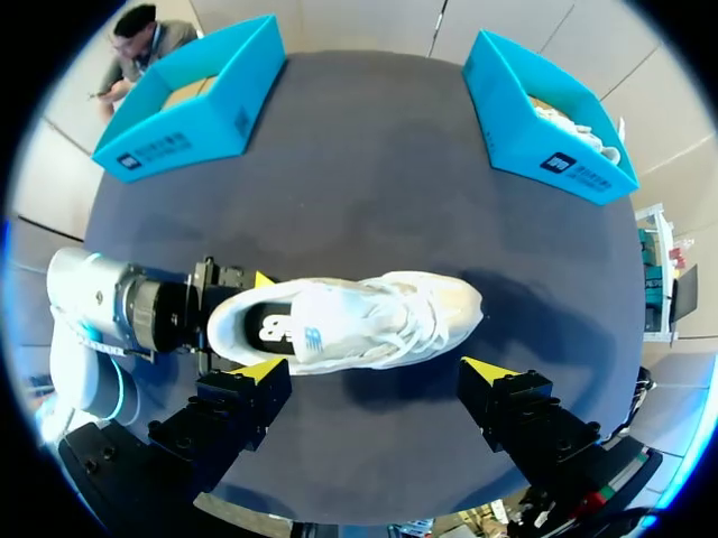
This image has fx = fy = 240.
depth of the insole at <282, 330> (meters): 0.237
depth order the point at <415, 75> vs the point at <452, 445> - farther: point at <415, 75>
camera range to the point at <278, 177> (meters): 0.301
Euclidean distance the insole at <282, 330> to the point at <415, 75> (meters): 0.518
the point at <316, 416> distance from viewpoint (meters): 0.266
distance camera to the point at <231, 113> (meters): 0.230
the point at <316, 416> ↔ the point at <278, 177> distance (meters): 0.336
